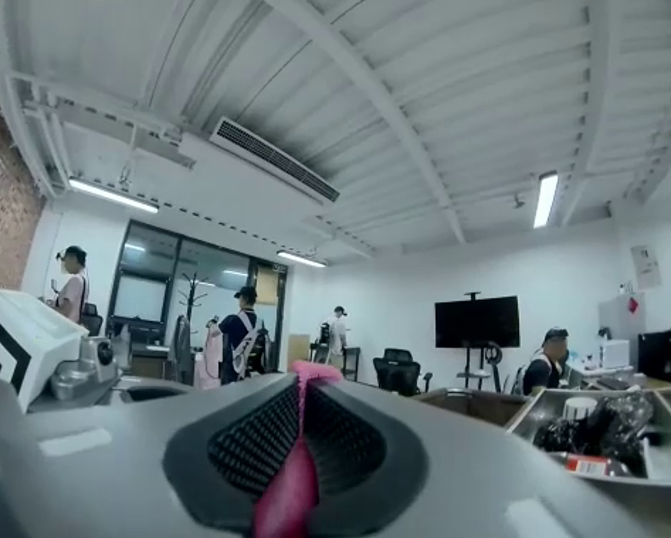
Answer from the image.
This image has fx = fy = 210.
**Question:** depth of the point at (373, 418)
**Answer:** The distance from the camera to the point at (373, 418) is 0.075m.

**Question:** ok so the point at (297, 435) and the point at (403, 429), which one is further away from the camera in this shot
**Answer:** Looking at the point at (297, 435) and the point at (403, 429), the one further back is the point at (297, 435).

**Question:** What's the distance to the point at (409, 432) from the camera position?
**Answer:** Along the camera's viewing axis, the point at (409, 432) is 0.066m out.

**Question:** The point at (258, 412) — depth?
**Answer:** The range from the camera to the point at (258, 412) is 0.074m.

**Question:** Estimate the camera's range to the point at (253, 425).
**Answer:** The point at (253, 425) has a depth from the camera of 0.071m.

